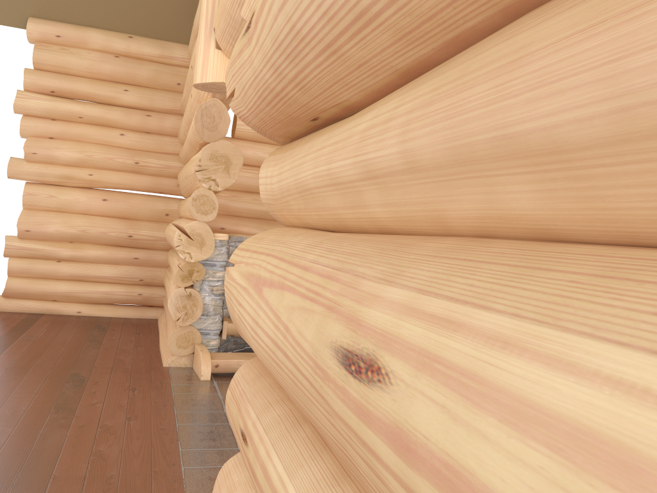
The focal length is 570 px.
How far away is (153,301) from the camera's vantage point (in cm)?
908

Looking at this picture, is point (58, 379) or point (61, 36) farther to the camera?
point (61, 36)

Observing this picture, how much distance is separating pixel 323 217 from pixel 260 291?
0.25m

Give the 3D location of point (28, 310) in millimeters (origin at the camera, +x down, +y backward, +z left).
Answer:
(962, -8576, 4521)

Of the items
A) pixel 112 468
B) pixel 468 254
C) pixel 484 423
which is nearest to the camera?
pixel 484 423

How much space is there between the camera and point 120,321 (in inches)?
338

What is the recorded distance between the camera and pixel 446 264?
722 mm

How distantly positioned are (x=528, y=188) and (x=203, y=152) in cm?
541

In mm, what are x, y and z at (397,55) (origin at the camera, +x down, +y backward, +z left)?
(-365, -1087, -132)

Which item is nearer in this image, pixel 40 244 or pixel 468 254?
pixel 468 254

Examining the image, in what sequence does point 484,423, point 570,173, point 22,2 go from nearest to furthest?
point 484,423, point 570,173, point 22,2

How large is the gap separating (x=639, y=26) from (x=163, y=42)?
938 centimetres

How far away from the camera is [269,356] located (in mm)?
1243

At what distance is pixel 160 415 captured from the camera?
468 centimetres

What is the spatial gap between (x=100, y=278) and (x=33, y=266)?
3.15 feet

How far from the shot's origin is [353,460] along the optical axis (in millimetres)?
786

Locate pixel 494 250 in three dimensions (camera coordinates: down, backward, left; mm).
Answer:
(4, -702, -205)

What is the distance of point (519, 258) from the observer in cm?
63

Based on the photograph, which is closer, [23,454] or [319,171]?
[319,171]

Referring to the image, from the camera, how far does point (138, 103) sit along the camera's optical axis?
882cm

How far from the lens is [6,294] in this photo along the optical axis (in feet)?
27.8

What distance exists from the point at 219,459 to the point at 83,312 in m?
5.75

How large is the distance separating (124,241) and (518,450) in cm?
910
